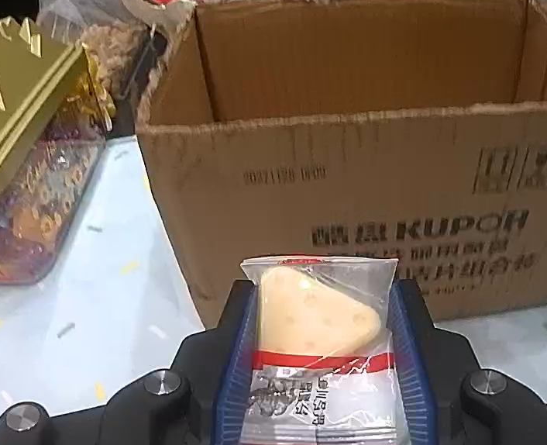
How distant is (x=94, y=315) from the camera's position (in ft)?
1.01

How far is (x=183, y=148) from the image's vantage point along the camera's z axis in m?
0.18

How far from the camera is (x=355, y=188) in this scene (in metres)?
0.19

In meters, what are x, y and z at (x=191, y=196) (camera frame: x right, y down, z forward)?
(-0.035, -0.011, 0.199)

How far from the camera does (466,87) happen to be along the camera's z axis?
31.1 cm

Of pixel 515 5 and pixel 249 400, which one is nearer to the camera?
pixel 249 400

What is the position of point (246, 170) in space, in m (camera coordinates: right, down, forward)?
(-0.011, -0.021, 0.188)

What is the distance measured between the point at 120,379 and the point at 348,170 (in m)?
0.19

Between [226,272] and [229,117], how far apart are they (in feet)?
0.47

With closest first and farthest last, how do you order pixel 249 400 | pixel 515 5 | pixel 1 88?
pixel 249 400, pixel 515 5, pixel 1 88

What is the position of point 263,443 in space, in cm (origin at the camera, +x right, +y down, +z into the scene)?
(-0.3, 5.0, 10.0)

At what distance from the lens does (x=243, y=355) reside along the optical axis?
10.1cm

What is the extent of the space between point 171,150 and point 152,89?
38mm

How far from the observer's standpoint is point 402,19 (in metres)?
0.28

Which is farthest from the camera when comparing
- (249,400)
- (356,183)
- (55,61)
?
(55,61)

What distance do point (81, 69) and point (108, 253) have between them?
17.3cm

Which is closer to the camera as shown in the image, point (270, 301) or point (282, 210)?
point (270, 301)

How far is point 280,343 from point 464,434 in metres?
0.05

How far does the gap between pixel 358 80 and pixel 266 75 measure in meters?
0.06

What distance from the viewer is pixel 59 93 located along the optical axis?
35.4 cm

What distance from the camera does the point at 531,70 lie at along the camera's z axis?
0.28 m

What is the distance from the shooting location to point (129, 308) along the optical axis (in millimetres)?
308

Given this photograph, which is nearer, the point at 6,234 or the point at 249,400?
the point at 249,400
